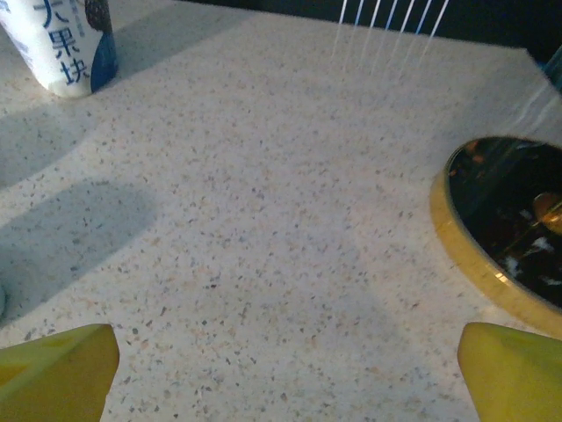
The lateral move that lines the hand up with the white barcoded container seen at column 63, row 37 is 0.15 meters left.
The forward distance from the fingertips along the gripper's pointing direction to the white barcoded container is 0.19 meters.
In the gripper's frame, the white barcoded container sits relative to its pointing line, up or down, at 0.08 meters up.
